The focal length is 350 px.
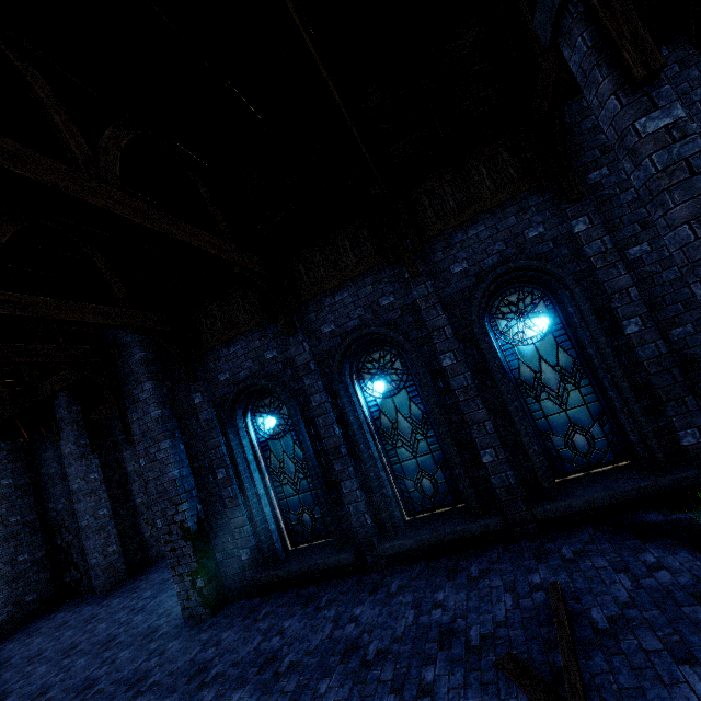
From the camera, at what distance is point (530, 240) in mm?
6480

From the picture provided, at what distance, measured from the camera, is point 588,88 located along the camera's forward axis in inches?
160

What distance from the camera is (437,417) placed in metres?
6.68

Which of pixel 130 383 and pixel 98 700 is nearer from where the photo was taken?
pixel 98 700

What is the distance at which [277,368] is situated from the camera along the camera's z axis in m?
8.16

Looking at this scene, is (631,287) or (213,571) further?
(213,571)

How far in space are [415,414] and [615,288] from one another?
423 cm

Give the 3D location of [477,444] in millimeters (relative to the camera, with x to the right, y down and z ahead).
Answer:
(2395, 1773, 6637)

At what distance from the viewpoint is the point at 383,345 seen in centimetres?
775

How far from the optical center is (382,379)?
7.74m

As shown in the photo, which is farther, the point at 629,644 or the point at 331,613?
the point at 331,613

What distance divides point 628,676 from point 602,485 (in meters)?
3.06

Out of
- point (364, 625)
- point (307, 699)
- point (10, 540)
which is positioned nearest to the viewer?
point (307, 699)

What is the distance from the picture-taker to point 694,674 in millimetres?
3186

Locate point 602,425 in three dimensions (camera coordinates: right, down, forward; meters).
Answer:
(4.59, 1.36, 6.37)

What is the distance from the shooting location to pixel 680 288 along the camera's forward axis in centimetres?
573

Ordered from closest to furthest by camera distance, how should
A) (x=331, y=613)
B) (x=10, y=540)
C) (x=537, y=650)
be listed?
(x=537, y=650)
(x=331, y=613)
(x=10, y=540)

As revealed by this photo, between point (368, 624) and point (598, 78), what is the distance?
798 centimetres

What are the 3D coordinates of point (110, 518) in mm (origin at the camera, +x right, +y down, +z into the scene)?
(-9903, 6925, 14438)

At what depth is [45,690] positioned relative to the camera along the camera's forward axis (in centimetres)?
754

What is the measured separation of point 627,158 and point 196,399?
917 cm

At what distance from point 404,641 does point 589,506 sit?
361 centimetres

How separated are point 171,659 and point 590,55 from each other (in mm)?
11509
